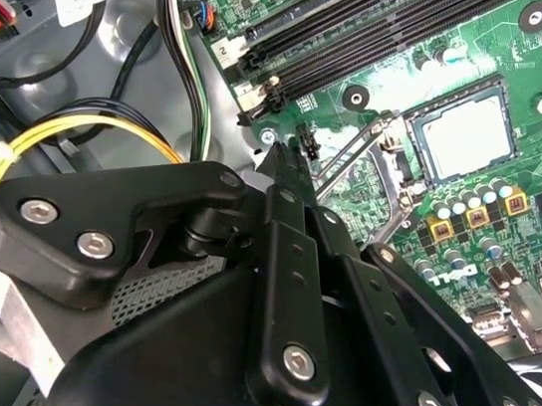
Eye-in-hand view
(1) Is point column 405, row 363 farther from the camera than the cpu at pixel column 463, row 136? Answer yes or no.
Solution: No.
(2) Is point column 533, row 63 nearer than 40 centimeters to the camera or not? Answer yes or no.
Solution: Yes.
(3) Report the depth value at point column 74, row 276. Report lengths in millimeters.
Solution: Approximately 67 millimeters.
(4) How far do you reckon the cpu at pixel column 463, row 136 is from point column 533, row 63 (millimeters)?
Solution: Approximately 40 millimeters.
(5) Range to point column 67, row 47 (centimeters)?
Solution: Approximately 18 centimeters.
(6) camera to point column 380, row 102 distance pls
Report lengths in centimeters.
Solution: Approximately 18 centimeters.
